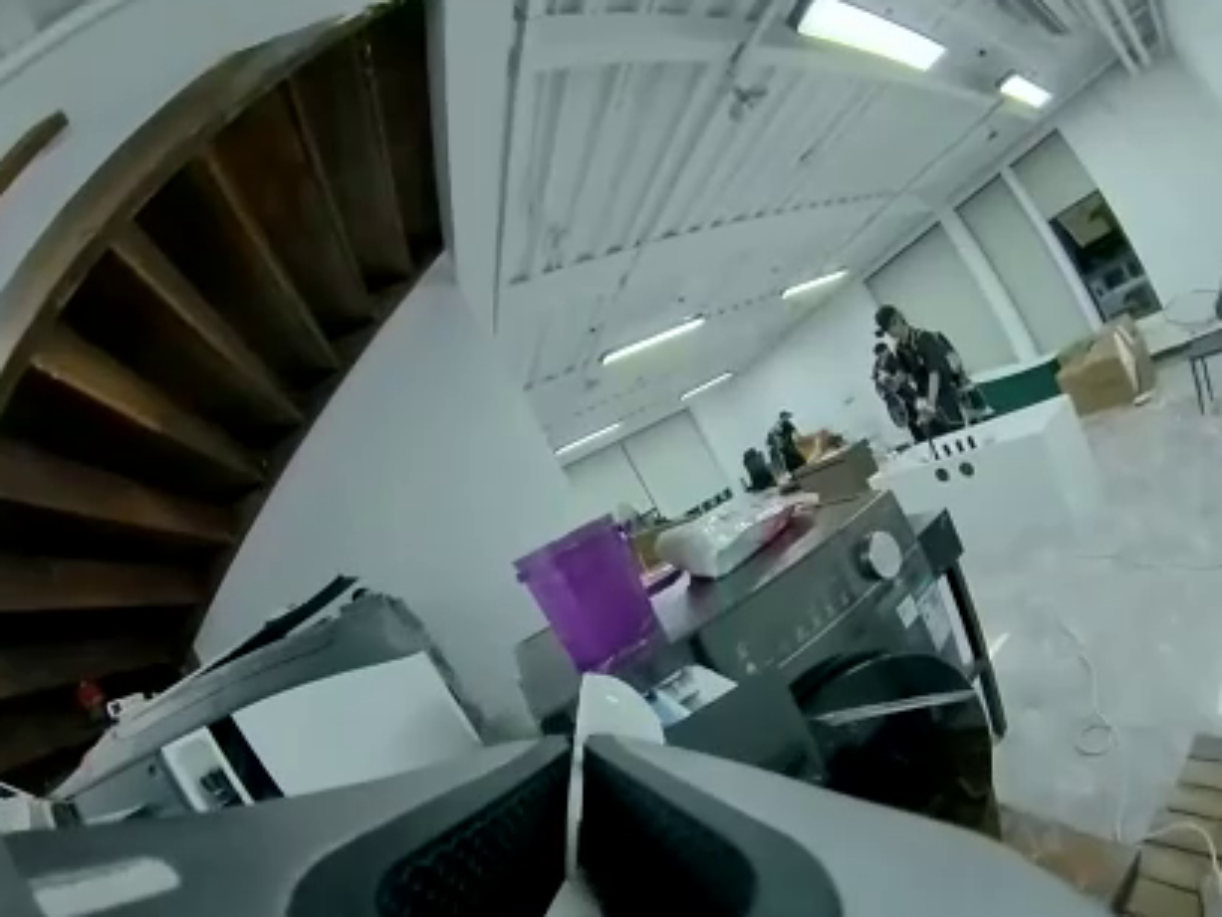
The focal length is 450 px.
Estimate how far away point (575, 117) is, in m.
1.61
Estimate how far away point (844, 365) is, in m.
4.79
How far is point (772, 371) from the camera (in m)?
5.17
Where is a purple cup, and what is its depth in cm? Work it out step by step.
Position in the image: (587, 589)
Endpoints: (547, 623), (638, 571)
Size in pixels = √((638 - 547)² + (623 - 571)²) = 105 px
Real size ≈ 14.2 cm
Distance from the camera = focal length × real size / size in pixels = 450 × 14.2 / 105 = 60.9 cm
